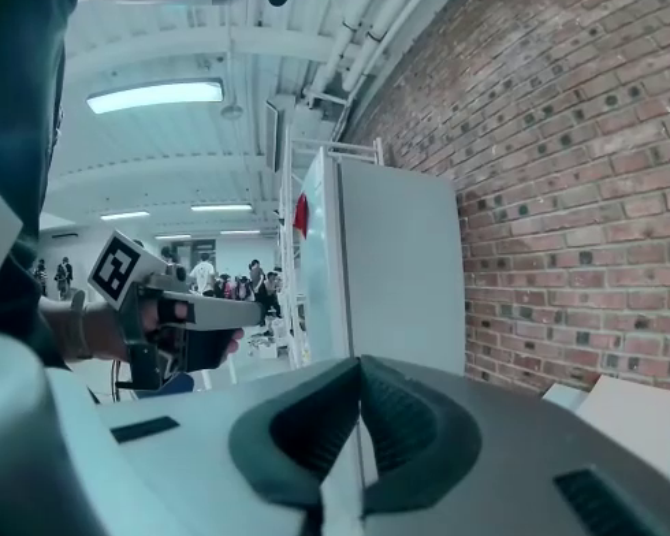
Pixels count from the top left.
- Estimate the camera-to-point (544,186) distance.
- Approximately 0.42 m.
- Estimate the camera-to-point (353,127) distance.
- Approximately 1.76 m.
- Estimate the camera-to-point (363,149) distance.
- Approximately 1.20 m.
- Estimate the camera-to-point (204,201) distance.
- Approximately 3.79 m.
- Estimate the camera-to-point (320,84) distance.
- Approximately 1.22 m.
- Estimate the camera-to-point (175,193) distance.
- Approximately 3.39 m.
